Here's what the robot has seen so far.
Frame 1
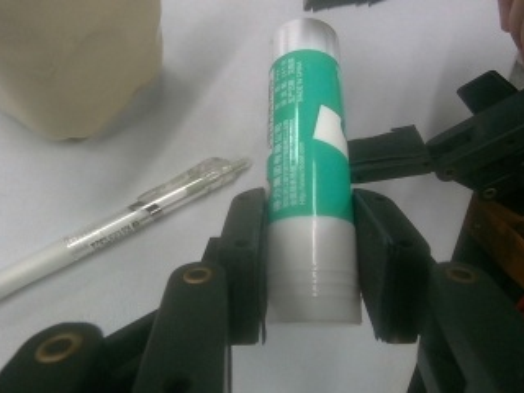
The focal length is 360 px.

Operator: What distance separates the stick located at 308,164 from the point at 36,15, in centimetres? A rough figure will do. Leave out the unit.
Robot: 10
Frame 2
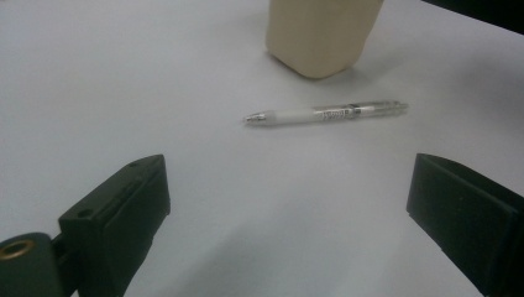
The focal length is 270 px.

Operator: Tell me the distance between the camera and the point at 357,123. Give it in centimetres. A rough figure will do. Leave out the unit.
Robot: 22
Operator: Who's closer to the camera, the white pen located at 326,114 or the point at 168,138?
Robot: point at 168,138
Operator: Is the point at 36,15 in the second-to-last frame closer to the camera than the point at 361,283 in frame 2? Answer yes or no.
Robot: Yes.
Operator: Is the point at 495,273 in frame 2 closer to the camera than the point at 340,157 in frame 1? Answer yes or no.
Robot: Yes.
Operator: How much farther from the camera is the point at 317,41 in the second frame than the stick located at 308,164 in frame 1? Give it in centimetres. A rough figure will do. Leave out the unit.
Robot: 14
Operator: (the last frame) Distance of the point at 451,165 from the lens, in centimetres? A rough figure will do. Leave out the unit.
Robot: 8
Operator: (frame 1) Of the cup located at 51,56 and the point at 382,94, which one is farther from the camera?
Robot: point at 382,94
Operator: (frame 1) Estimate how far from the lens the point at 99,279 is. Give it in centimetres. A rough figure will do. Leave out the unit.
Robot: 17
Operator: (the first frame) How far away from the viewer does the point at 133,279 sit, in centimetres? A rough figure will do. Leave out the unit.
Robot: 17
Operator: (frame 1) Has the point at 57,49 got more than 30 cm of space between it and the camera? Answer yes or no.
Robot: No.
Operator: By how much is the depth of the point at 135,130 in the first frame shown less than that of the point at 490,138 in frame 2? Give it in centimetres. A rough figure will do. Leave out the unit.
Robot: 4
